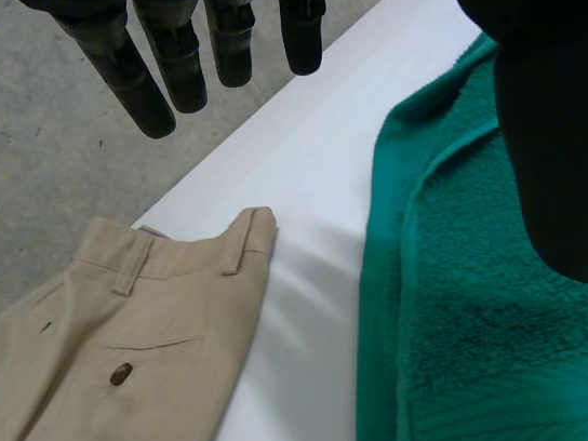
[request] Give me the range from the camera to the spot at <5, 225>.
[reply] About 51.3 cm.
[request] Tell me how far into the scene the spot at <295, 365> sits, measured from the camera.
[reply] About 20.8 cm.
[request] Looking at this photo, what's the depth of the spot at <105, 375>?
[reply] About 27.7 cm.
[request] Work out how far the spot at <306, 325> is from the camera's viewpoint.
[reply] About 22.5 cm.
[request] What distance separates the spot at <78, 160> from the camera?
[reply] About 52.6 cm.
